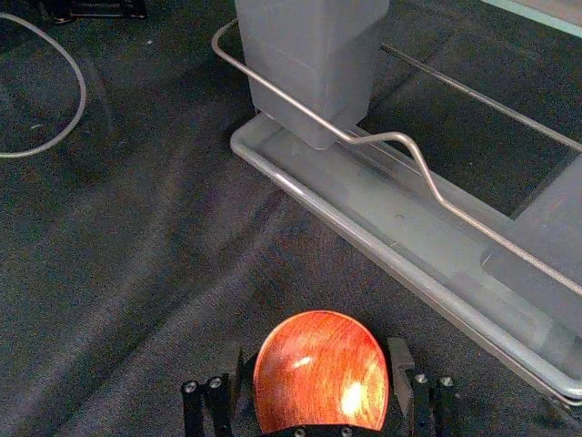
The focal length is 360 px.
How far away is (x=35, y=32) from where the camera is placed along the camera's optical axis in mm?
321

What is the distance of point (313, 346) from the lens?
0.560ft

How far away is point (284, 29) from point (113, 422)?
0.675 ft

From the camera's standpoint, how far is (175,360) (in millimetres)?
189

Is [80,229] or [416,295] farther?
[80,229]

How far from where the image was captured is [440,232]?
0.676ft

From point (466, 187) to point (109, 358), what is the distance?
23.9cm

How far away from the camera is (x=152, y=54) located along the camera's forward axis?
0.313 metres

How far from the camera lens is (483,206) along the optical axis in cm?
21.0

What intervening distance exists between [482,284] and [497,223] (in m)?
0.038

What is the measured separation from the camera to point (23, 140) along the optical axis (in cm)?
27.1

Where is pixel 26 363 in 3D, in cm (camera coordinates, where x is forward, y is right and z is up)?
(19.4, -14.4, -7.9)

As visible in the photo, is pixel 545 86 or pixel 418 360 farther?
pixel 545 86

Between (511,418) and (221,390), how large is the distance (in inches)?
5.54

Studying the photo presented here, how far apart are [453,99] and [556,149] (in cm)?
8.0

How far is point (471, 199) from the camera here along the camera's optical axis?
0.212 meters

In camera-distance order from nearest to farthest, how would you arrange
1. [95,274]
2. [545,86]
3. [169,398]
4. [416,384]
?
1. [416,384]
2. [169,398]
3. [95,274]
4. [545,86]

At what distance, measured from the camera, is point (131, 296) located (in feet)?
0.681

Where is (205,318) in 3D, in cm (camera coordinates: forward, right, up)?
(19.8, -4.7, -5.5)

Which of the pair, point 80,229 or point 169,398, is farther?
point 80,229

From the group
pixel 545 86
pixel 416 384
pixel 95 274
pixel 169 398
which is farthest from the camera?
pixel 545 86

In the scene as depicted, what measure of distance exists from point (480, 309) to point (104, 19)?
0.398 m

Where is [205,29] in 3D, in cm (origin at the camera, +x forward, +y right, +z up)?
(32.7, -7.8, 17.5)
